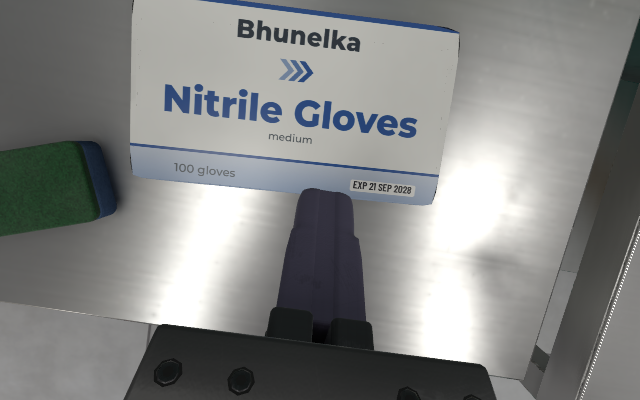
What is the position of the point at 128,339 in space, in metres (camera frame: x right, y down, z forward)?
(-0.720, 0.524, 1.239)

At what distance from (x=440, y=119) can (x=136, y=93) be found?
20.3cm

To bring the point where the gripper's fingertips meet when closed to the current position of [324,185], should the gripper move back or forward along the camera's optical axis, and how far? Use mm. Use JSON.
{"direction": "forward", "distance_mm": 99}

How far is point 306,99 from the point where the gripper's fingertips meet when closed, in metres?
0.114

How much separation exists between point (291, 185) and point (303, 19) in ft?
0.353

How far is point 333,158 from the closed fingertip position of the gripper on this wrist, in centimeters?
10.2

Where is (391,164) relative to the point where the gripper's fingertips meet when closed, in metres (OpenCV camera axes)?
(0.048, -0.027, 0.099)

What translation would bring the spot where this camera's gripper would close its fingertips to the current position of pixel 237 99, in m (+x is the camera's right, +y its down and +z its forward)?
(-0.056, -0.069, 0.088)

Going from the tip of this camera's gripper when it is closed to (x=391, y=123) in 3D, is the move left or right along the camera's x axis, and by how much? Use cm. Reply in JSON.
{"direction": "right", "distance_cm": 4.7}

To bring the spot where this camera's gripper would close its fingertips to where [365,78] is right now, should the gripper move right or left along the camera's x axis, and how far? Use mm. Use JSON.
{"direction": "right", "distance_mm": 29}

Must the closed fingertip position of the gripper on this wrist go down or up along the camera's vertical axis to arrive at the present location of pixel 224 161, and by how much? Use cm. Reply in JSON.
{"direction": "up", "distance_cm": 2.9}

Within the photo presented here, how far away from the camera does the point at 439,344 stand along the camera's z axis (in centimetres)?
32.6

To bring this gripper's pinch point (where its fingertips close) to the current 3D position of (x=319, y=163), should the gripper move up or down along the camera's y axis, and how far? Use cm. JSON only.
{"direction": "up", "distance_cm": 2.8}

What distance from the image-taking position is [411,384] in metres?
0.064

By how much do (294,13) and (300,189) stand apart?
0.373 feet

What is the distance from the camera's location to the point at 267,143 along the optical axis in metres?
0.224

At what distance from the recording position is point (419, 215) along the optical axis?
30.4cm

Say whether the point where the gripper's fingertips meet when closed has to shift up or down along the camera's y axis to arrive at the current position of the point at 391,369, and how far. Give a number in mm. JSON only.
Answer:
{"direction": "down", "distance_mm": 31}

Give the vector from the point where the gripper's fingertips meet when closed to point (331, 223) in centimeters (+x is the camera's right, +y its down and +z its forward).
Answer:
(0.2, 0.5, -1.9)

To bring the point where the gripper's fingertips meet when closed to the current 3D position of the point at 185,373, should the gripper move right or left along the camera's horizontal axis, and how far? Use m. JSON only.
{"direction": "left", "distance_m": 0.026}
